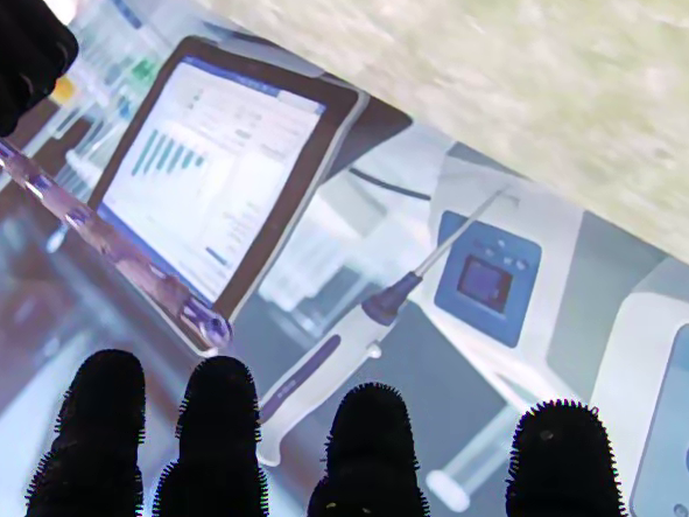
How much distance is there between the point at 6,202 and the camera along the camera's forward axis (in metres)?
1.038

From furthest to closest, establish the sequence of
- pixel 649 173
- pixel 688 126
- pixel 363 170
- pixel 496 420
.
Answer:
pixel 363 170 > pixel 496 420 > pixel 649 173 > pixel 688 126

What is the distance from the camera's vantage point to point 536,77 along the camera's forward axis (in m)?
0.478

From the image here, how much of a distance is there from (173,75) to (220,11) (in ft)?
0.579

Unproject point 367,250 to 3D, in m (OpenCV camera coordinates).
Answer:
(0.022, -0.009, 0.746)

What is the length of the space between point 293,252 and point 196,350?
0.545 feet

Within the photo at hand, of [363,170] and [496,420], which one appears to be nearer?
[496,420]

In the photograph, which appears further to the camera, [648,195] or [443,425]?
[443,425]

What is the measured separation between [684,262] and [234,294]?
17.37 inches

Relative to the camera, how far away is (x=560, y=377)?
0.613 metres

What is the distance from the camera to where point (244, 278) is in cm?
78.8

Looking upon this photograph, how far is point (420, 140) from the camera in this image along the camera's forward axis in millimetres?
792

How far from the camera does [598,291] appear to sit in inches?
25.43

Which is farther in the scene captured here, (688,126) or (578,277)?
(578,277)

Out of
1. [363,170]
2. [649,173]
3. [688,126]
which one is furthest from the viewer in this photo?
[363,170]

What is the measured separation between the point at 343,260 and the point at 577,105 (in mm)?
329

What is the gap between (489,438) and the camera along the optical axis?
2.008 ft

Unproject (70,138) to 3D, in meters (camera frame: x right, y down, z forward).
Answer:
(-0.469, -0.212, 1.046)

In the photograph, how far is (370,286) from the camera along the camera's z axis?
725 mm

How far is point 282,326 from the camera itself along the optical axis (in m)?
0.736

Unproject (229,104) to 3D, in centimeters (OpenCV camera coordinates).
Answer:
(-16.9, -22.4, 93.5)

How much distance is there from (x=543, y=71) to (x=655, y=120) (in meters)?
0.074

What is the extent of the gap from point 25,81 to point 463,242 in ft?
1.841
